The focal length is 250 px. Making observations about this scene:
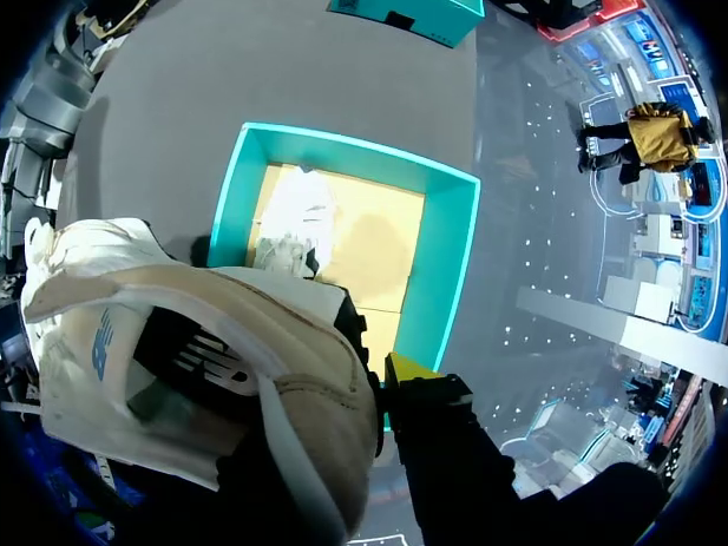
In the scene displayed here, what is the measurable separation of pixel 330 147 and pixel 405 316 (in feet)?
0.935

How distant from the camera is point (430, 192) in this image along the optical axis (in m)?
0.386

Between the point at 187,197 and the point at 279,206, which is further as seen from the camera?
the point at 187,197

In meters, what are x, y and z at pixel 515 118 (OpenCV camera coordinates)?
(0.370, -0.373, 0.441)

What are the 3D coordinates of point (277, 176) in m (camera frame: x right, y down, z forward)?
(-0.136, -0.152, 0.357)

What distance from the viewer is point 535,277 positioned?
0.512 m

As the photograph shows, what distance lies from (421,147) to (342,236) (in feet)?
0.718

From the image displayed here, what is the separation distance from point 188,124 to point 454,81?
0.544m

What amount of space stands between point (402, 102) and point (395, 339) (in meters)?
0.439

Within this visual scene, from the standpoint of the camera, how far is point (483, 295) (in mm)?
479

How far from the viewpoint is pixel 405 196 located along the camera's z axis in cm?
40.3

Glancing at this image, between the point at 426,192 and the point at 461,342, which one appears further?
the point at 461,342

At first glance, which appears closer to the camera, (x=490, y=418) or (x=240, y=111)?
(x=240, y=111)

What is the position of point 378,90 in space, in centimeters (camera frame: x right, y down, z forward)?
(2.7, -33.7, 37.2)

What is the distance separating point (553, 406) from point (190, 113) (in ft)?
4.540

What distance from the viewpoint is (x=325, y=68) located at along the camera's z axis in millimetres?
345

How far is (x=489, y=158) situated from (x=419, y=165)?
10.99 inches

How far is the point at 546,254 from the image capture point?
0.514 meters

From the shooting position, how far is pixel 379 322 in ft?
1.396

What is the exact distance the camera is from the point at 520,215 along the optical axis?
0.476 meters

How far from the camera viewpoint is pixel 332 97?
14.12 inches

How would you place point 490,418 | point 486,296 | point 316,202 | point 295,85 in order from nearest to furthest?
point 316,202, point 295,85, point 486,296, point 490,418

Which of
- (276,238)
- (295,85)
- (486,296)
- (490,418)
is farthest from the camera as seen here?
(490,418)
